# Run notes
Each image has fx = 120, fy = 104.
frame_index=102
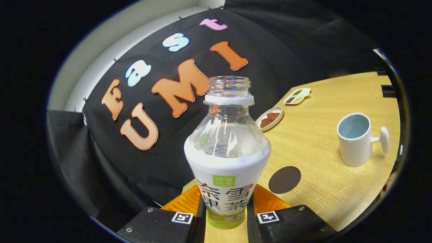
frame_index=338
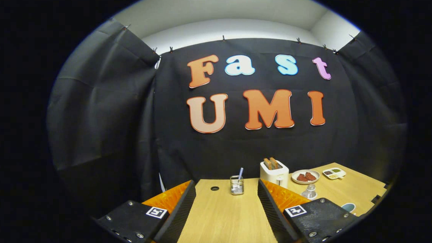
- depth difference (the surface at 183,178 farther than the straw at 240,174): 21.6 centimeters
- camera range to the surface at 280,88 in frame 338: 80.4 centimeters
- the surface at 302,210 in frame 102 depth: 5.0 centimeters
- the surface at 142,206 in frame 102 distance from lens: 55.7 centimeters
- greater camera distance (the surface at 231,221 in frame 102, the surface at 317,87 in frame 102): the surface at 317,87 in frame 102
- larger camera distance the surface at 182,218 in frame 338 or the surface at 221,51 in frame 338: the surface at 221,51 in frame 338
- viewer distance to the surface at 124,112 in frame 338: 64.3 centimeters
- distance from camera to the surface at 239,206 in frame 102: 8.5 centimeters
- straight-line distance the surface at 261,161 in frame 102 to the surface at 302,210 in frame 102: 6.0 centimeters
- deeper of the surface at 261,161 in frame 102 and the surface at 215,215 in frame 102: the surface at 215,215 in frame 102
